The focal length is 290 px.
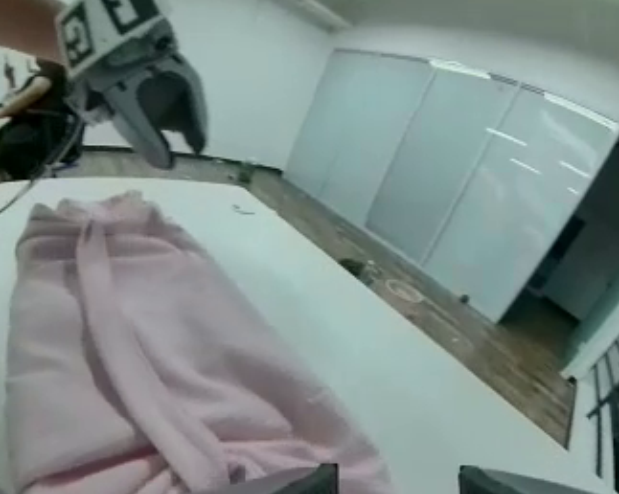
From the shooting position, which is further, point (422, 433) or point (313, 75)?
point (313, 75)

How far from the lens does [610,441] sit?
89.9 centimetres

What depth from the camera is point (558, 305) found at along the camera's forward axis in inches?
158.33

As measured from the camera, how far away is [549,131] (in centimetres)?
230.1

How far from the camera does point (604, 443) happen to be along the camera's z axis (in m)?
0.891

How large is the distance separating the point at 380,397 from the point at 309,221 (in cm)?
336.2

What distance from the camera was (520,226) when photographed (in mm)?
2477

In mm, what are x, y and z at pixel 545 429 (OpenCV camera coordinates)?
(1484, 1127, 1155)

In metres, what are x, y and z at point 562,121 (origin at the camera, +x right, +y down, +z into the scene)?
(2.351, -1.476, 2.195)

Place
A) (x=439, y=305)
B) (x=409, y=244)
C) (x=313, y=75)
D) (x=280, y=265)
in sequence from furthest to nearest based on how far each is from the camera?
(x=313, y=75)
(x=409, y=244)
(x=439, y=305)
(x=280, y=265)

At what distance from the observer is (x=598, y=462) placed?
0.765 m

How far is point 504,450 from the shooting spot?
197mm

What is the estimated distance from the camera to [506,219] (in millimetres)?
2591

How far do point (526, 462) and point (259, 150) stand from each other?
215.77 inches

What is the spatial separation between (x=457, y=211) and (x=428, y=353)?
10.320ft

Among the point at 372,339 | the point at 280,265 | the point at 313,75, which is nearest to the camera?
the point at 372,339

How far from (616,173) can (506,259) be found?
2762 millimetres

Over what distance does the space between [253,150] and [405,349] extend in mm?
5273

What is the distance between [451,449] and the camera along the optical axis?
0.198 metres

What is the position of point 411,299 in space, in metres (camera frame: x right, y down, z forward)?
(0.699, 0.351, 1.892)

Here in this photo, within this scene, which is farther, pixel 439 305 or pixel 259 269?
pixel 439 305

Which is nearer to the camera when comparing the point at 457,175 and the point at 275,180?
the point at 457,175

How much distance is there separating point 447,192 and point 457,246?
649mm
